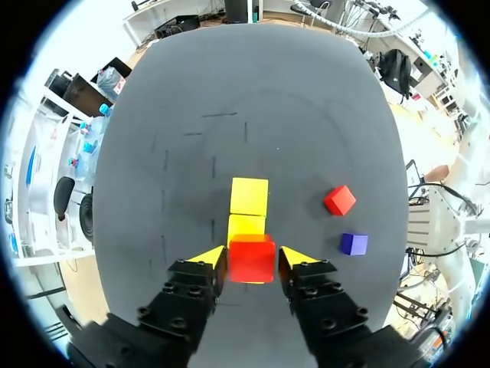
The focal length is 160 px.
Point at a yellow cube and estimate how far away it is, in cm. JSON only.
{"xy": [249, 192], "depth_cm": 13.4}
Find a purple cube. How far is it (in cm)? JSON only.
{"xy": [354, 243], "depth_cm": 18.1}
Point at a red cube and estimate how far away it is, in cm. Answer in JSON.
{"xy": [250, 252], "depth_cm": 9.7}
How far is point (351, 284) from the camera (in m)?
0.20
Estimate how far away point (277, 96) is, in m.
0.25
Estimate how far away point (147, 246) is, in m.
0.21
